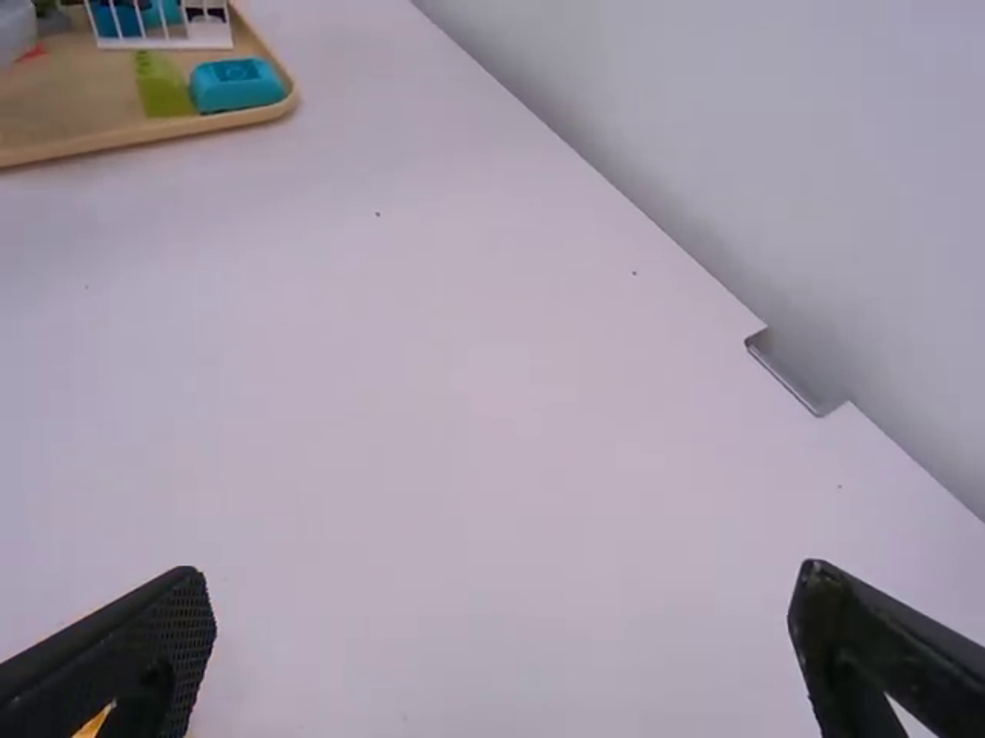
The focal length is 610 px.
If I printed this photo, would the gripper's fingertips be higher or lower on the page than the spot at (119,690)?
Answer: Higher.
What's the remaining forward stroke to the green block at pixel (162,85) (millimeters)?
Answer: Roughly 379 mm.
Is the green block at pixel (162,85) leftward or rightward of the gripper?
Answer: Left!
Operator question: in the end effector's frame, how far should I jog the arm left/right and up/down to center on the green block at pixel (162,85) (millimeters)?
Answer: Left: 228 mm, up: 73 mm.
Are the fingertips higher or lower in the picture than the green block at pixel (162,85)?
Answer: Lower.
